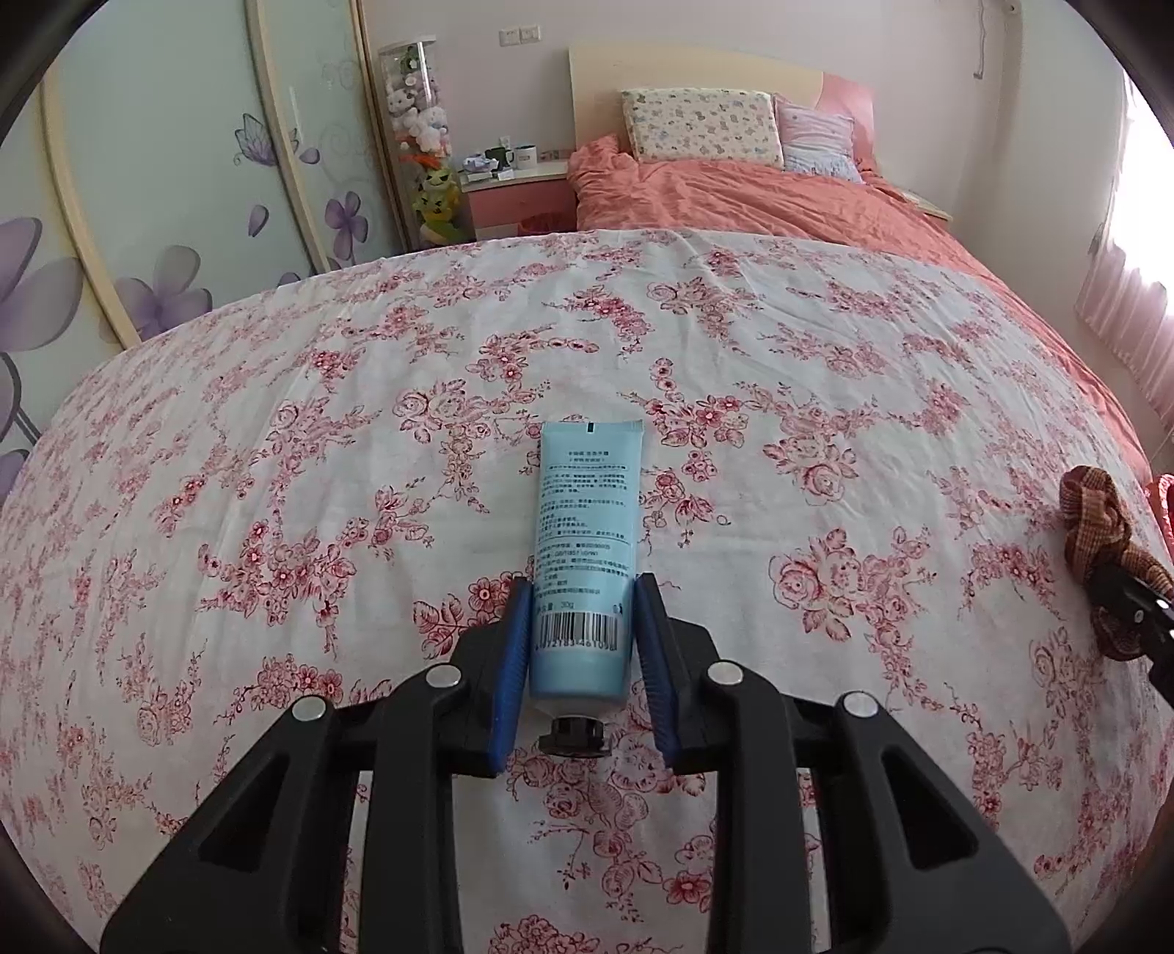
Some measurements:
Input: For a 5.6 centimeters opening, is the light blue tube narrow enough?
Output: yes
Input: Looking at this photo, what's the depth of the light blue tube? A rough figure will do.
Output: 13 centimeters
